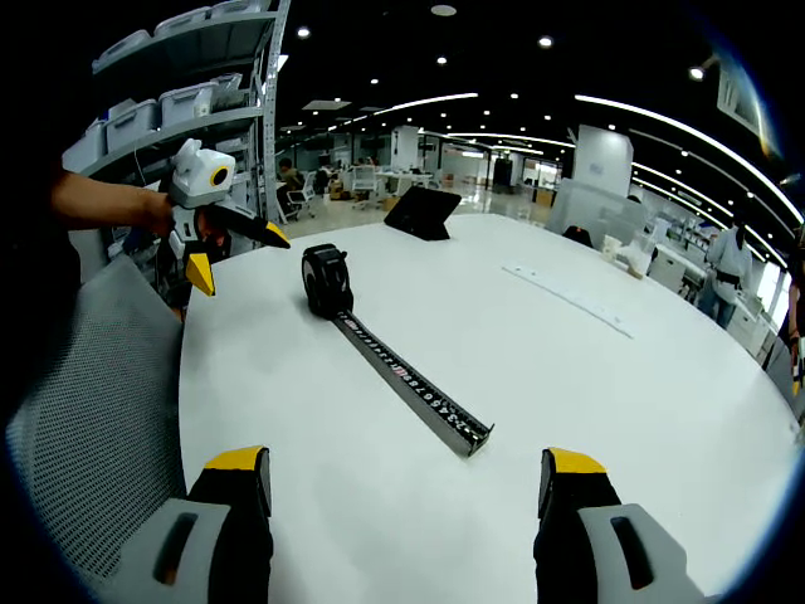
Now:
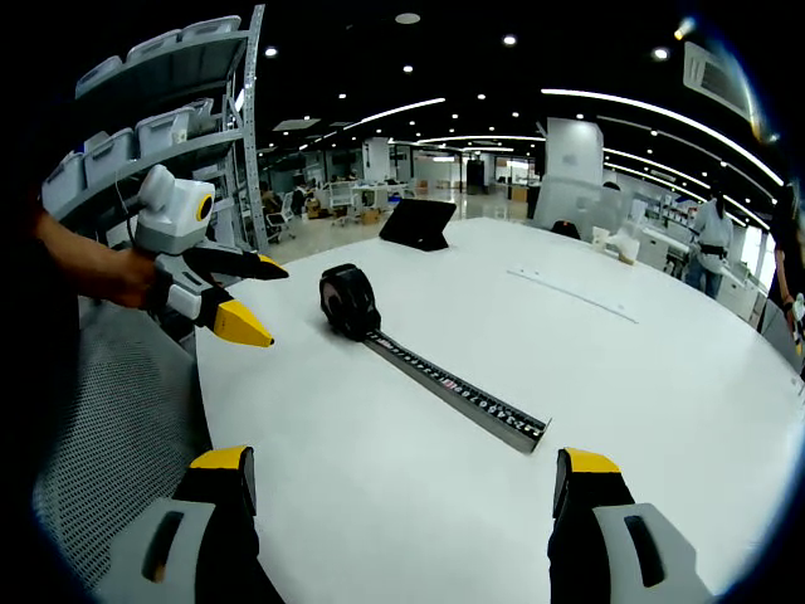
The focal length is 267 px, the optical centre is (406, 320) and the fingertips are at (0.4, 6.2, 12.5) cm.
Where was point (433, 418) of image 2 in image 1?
[379, 405]
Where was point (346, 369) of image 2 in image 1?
[311, 345]
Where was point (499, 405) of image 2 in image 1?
[444, 401]
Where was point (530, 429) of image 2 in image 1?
[470, 431]
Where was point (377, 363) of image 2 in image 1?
[341, 342]
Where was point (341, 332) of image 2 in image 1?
[316, 309]
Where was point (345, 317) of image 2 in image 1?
[318, 295]
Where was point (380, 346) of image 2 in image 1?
[346, 326]
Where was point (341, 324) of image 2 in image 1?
[314, 300]
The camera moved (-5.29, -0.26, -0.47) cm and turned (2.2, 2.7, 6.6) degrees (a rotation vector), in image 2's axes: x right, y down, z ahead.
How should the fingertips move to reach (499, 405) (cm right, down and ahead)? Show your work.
Match in image 1: (444, 401)
Lens distortion: too large to triangulate
Estimated depth ≈ 22.2 cm
Right of the camera ≈ 8.4 cm
Down from the camera ≈ 7.7 cm
Offset = (right, down, depth) - fingertips = (8.4, 7.7, 22.2) - (0.4, 6.2, 12.5) = (8.0, 1.5, 9.7) cm
Would closing now pinch that exact spot? no
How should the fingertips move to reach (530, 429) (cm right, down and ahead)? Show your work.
Match in image 1: (470, 431)
Lens distortion: too large to triangulate
Estimated depth ≈ 19.2 cm
Right of the camera ≈ 10.3 cm
Down from the camera ≈ 9.1 cm
Offset = (right, down, depth) - fingertips = (10.3, 9.1, 19.2) - (0.4, 6.2, 12.5) = (9.9, 2.9, 6.7) cm
Would closing now pinch that exact spot? no
